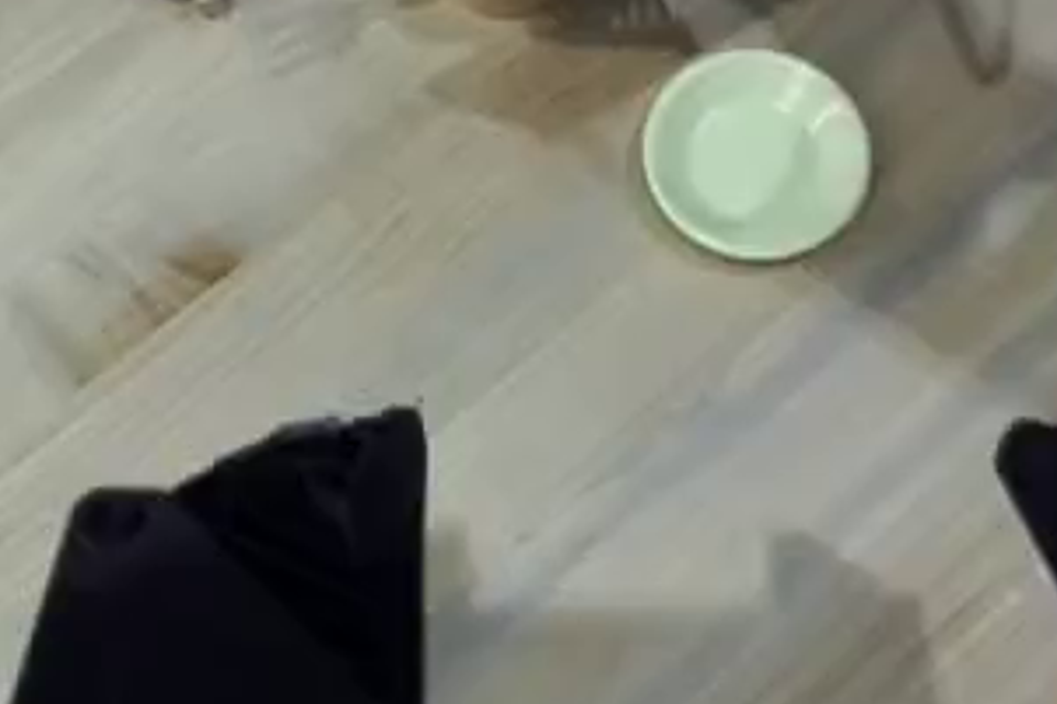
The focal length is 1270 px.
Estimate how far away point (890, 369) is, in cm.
44.1
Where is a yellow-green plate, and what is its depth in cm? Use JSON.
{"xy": [754, 138], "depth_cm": 45.9}
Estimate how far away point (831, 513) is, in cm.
42.9
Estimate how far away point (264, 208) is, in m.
0.462
